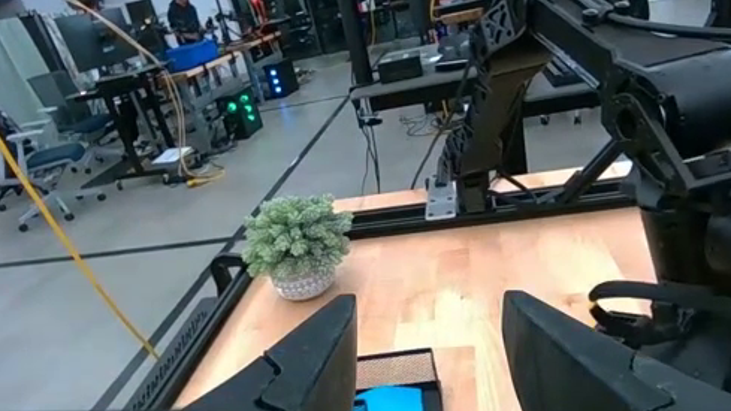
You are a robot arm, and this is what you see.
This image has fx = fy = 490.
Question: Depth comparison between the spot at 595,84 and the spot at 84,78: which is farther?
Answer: spot at 84,78

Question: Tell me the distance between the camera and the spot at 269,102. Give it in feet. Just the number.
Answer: 20.4

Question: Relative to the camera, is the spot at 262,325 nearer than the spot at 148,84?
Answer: Yes

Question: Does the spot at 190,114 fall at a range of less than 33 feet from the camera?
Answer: Yes

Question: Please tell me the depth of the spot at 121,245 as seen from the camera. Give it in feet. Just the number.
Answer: 11.2

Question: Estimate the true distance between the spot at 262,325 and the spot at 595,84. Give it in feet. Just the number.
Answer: 1.7

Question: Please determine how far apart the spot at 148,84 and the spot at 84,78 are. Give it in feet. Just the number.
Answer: 2.1

